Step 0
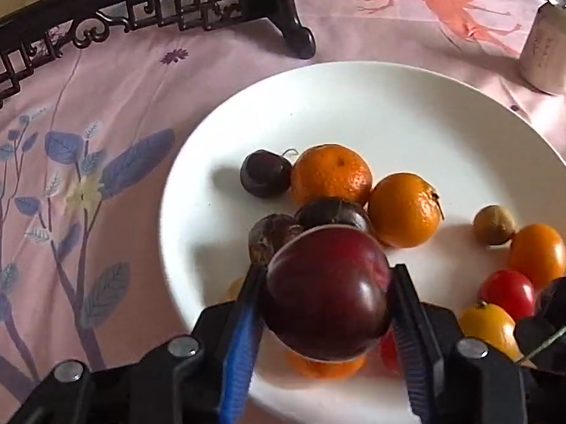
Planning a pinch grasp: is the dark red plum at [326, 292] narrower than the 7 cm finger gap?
yes
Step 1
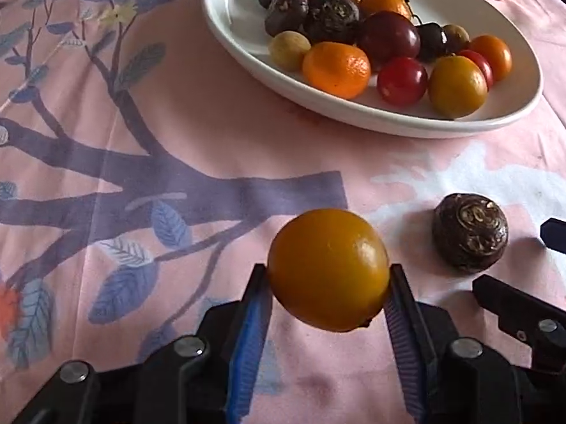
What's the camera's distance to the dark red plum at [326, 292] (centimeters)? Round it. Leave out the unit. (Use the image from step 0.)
10
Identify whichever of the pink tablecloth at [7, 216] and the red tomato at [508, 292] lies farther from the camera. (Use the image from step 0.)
pink tablecloth
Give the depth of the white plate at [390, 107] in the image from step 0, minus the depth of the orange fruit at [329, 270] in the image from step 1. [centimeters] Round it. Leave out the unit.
18
